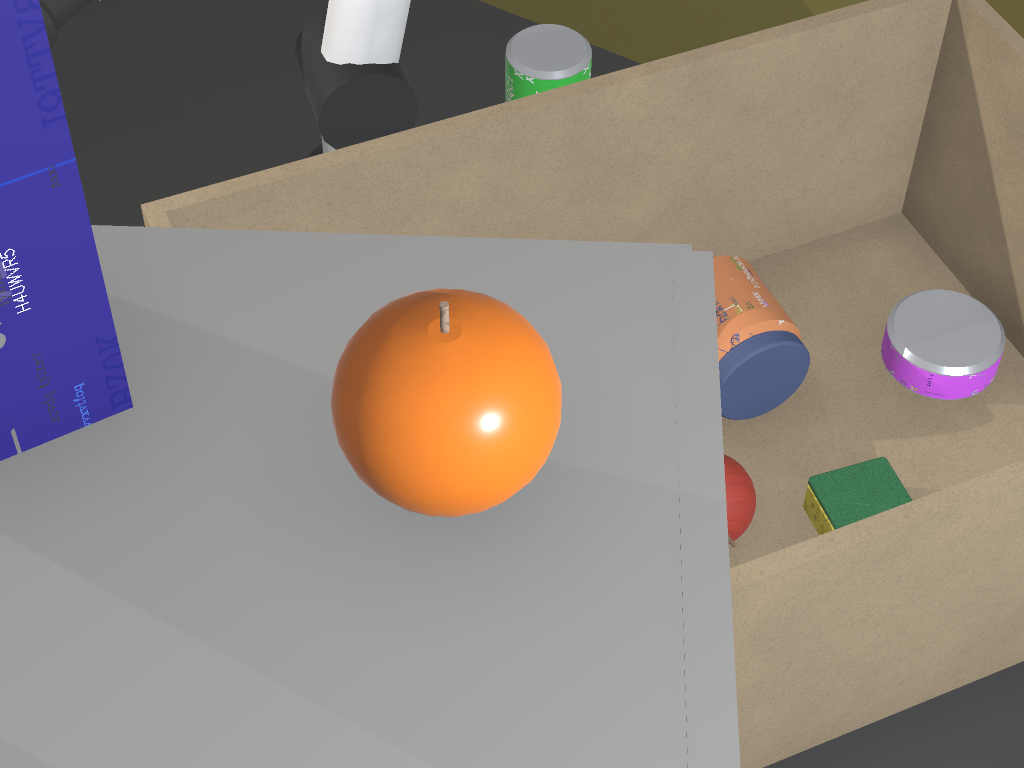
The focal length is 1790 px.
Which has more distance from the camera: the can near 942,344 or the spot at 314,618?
The can near 942,344 lies farther out.
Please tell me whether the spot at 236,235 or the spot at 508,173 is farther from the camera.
The spot at 508,173 is more distant.
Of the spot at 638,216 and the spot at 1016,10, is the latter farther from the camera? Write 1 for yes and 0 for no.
1
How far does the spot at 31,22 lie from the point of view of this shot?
Maybe 43 cm.
